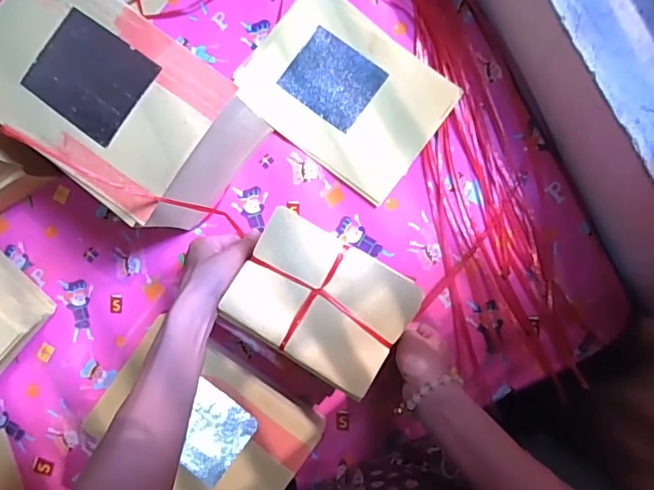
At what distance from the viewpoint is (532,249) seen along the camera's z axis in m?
0.557

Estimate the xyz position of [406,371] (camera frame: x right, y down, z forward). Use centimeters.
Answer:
(7.7, 12.1, 46.8)

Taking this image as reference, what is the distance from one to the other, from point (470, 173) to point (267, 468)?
0.406 meters

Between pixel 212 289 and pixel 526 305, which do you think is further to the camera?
pixel 526 305

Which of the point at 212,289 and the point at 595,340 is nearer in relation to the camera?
the point at 212,289

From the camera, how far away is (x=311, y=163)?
1.932 feet

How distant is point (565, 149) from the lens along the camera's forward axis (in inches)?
21.66

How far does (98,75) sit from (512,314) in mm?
494

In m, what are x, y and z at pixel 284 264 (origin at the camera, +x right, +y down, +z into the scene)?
(-0.040, 0.019, 0.469)

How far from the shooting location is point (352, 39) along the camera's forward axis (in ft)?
1.903

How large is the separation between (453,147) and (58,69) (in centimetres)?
41.5

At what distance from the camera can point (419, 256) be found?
580 millimetres

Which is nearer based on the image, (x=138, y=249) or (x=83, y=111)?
(x=83, y=111)

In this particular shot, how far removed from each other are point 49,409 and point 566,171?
2.245 feet

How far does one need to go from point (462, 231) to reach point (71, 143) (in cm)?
41.8

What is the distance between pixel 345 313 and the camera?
462 mm

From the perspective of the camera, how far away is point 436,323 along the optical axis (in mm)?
573

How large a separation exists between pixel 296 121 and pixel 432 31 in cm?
19.3

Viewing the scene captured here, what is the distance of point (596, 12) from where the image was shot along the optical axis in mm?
436

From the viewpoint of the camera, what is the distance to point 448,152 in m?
0.570

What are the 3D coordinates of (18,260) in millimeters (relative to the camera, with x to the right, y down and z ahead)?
(-383, 19, 612)
